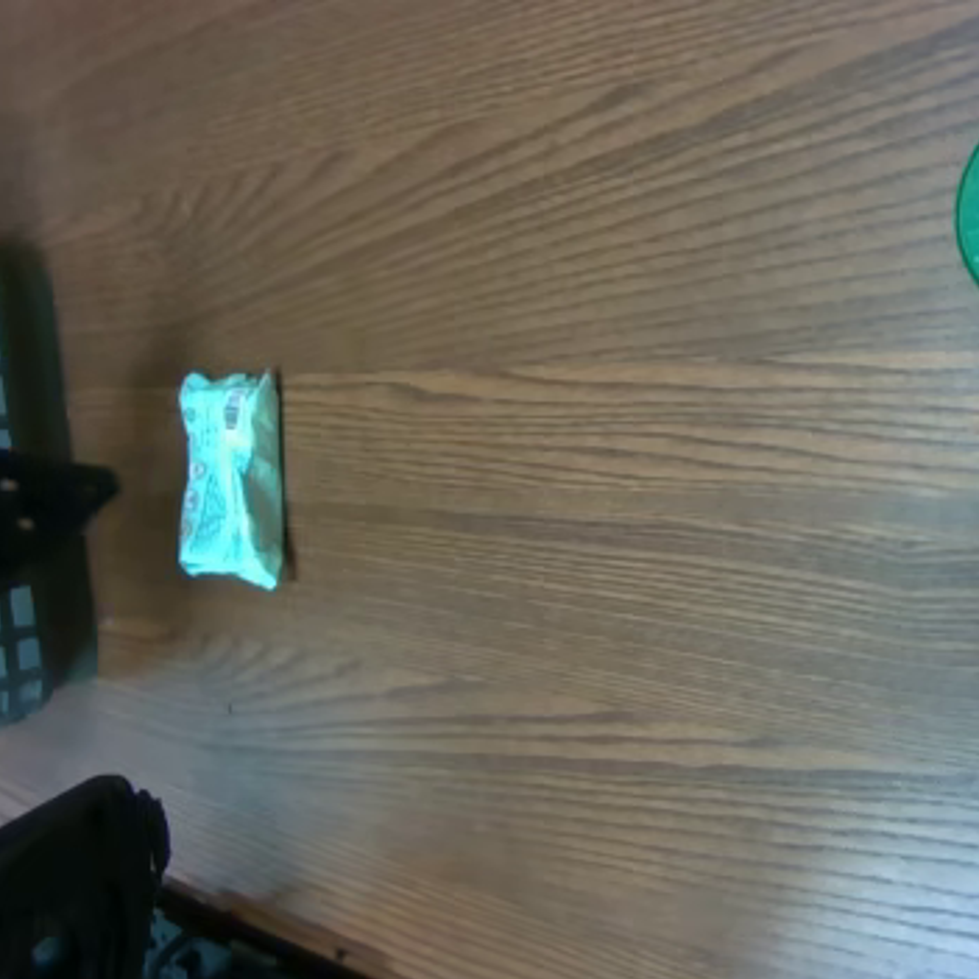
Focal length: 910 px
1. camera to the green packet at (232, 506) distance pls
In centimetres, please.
Approx. 52.7 cm
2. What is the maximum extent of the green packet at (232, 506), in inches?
Approx. 4.5 in
